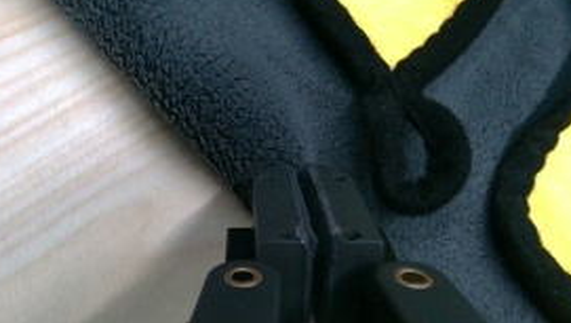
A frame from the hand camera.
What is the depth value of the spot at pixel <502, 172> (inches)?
~5.3 inches
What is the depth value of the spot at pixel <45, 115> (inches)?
~4.4 inches
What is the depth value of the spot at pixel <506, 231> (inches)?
~4.7 inches
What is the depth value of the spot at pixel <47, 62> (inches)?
~4.6 inches
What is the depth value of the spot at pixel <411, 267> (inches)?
~2.9 inches
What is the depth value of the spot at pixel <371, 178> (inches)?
~4.5 inches
